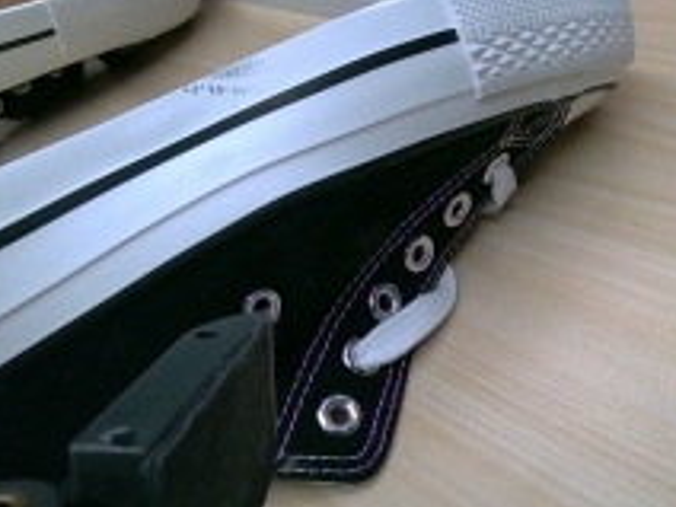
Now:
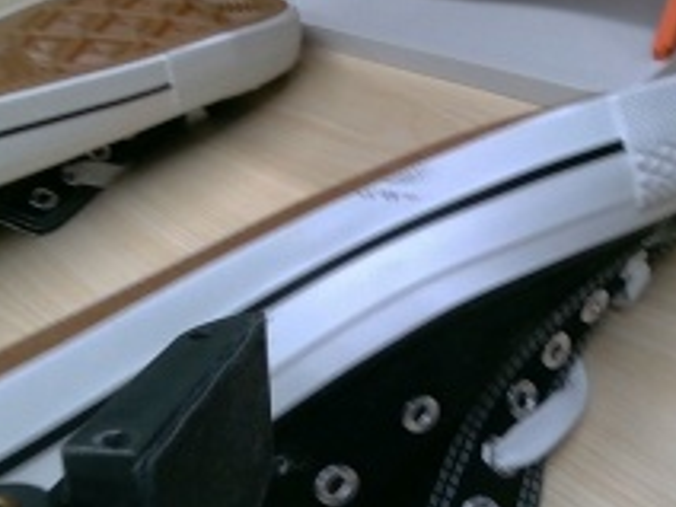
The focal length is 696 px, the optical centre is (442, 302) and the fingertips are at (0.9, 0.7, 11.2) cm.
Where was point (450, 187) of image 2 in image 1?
[279, 78]
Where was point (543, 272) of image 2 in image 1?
[381, 161]
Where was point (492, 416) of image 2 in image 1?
[351, 317]
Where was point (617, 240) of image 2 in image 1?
[461, 134]
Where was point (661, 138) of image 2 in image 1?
[497, 28]
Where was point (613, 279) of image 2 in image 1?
[475, 182]
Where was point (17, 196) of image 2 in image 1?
out of view
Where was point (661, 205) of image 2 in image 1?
[503, 97]
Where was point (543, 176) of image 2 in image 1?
[375, 67]
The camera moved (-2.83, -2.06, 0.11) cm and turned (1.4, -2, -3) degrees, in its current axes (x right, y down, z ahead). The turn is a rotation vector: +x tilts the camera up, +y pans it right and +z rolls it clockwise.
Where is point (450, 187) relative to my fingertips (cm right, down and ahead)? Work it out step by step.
Match in image 1: (279, 78)
Lens distortion: small
Corrected for the turn = (279, 78) rotated by (-1.4, 2, 3) degrees = (317, 91)
Parallax in x = 317 - 450 = -133 px
Pixels from centre = 317 - 442 = -125 px
Depth = (focal length × move right - pixels from centre × move ahead) / parallax = (696 × (-2.83) - (-125) × 0.11) / (-133) = (-1969.68 - (-13.75)) / (-133) = -1955.93 / (-133) = 14.7 cm
Right of the camera = (x - centre x) × depth / focal length = (450 - 442) × 14.7 / 696 = 0.2 cm
Down from the camera = (y - centre y) × depth / focal length = (187 - 302) × 14.7 / 696 = -2.4 cm
From the fingertips = (right, down, depth) - fingertips = (0.2, -2.4, 14.7) - (0.9, 0.7, 11.2) = (-0.7, -3.1, 3.5) cm
Would closing now pinch that exact spot? no
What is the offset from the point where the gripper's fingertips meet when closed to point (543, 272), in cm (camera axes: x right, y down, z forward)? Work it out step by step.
Match in image 1: (381, 161)
Lens distortion: small
Corrected for the turn = (381, 161) rotated by (-1.4, 2, 3) degrees = (413, 177)
Parallax in x = 413 - 543 = -130 px
Pixels from centre = 413 - 442 = -29 px
Depth = (focal length × move right - pixels from centre × move ahead) / parallax = (696 × (-2.83) - (-29) × 0.11) / (-130) = (-1969.68 - (-3.19)) / (-130) = -1966.49 / (-130) = 15.1 cm
Right of the camera = (x - centre x) × depth / focal length = (543 - 442) × 15.1 / 696 = 2.2 cm
Down from the camera = (y - centre y) × depth / focal length = (272 - 302) × 15.1 / 696 = -0.7 cm
From the fingertips = (right, down, depth) - fingertips = (2.2, -0.7, 15.1) - (0.9, 0.7, 11.2) = (1.3, -1.4, 3.9) cm
Would closing now pinch that exact spot? no
